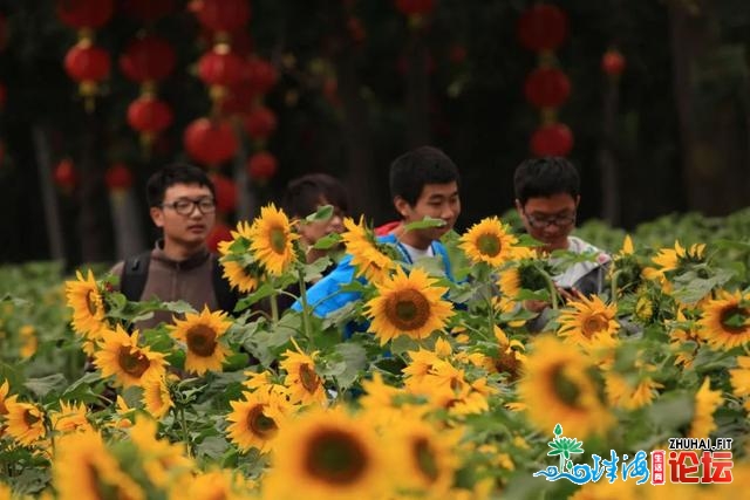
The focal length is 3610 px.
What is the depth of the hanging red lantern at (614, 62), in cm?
3300.0
